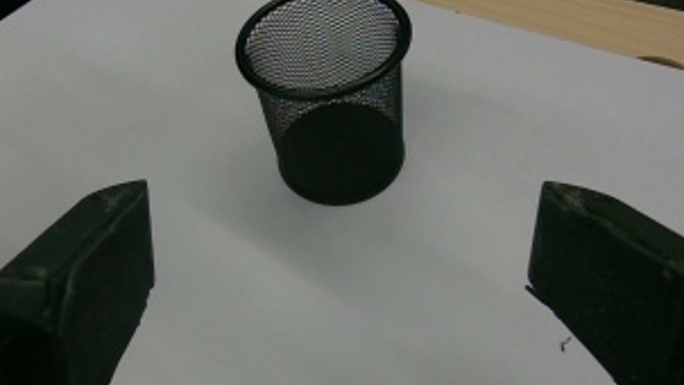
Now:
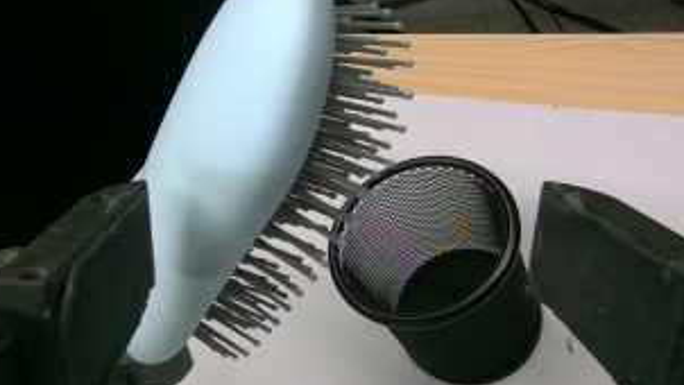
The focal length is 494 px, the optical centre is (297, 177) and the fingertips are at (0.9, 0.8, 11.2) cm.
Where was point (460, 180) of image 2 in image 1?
[374, 10]
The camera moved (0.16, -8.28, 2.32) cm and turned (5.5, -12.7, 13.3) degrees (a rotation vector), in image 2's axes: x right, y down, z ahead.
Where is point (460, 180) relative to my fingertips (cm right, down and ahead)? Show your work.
Match in image 1: (374, 10)
Lens distortion: small
With the camera's turn undone = (374, 10) rotated by (-5.5, 12.7, -13.3) degrees = (450, 28)
Disparity in y = 28 - 180 = -152 px
Pixels from centre = 28 - 177 = -149 px
Depth = (focal length · move down - pixels from centre · move ahead) / disparity = (494 · (-8.28) - (-149) · 2.32) / (-152) = (-4090.32 - (-345.68)) / (-152) = -3744.64 / (-152) = 24.6 cm
Right of the camera = (x - centre x) · depth / focal length = (460 - 297) · 24.6 / 494 = 8.1 cm
Down from the camera = (y - centre y) · depth / focal length = (180 - 177) · 24.6 / 494 = 0.1 cm
From the fingertips = (right, down, depth) - fingertips = (8.1, 0.1, 24.6) - (0.9, 0.8, 11.2) = (7.2, -0.7, 13.4) cm
Is that point where the fingertips would close? no
